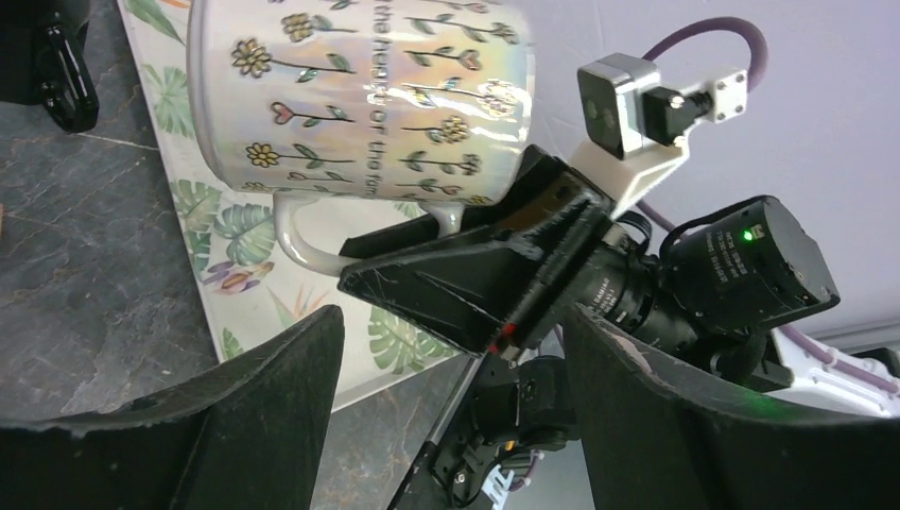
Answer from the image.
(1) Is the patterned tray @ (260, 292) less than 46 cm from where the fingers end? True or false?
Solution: true
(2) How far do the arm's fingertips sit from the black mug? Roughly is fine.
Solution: 35 cm
